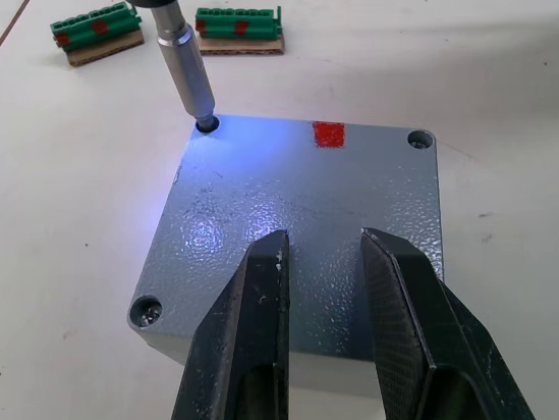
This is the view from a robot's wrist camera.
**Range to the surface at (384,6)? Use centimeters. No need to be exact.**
25

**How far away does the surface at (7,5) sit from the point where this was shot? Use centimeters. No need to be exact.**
27

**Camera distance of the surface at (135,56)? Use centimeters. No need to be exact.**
23

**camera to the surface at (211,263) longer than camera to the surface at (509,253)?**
No.

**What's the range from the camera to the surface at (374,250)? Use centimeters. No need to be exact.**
9

